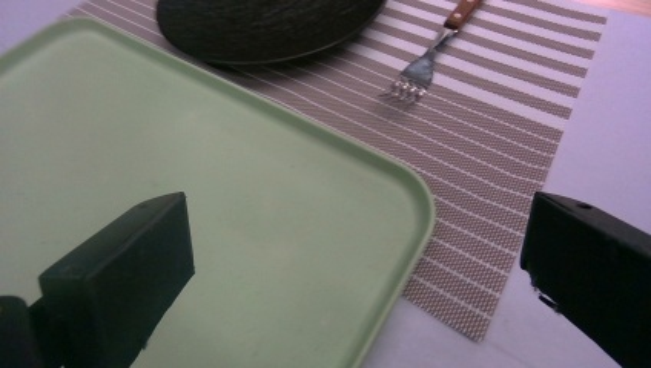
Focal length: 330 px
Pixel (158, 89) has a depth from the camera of 26.4 cm.
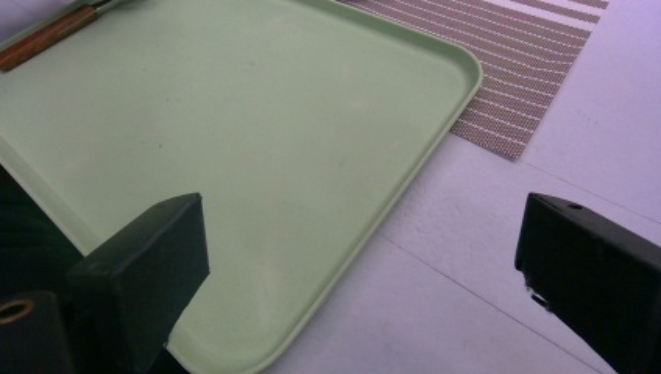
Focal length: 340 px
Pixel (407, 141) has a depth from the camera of 22.2 cm.
